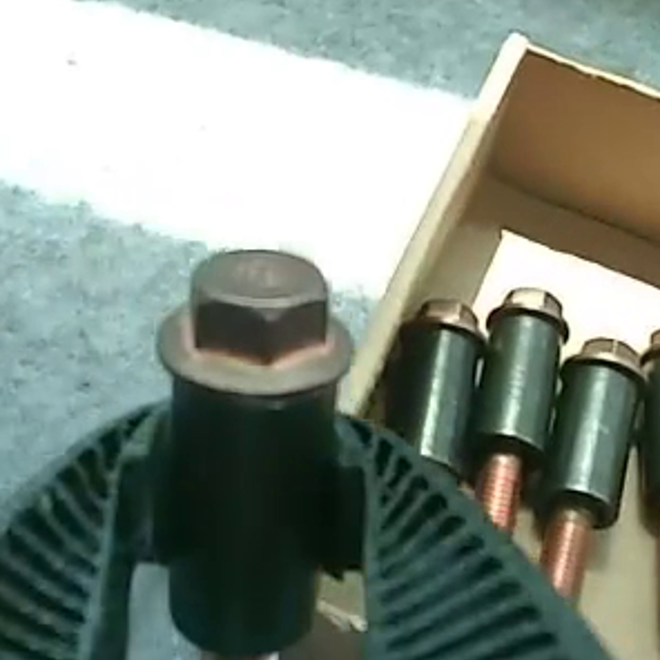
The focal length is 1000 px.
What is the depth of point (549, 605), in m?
0.090
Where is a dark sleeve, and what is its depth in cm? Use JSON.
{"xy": [241, 531], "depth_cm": 11.1}
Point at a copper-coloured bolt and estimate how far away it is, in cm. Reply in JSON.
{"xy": [255, 313], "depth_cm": 10.3}
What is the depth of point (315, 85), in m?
0.310
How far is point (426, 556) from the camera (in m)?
0.097
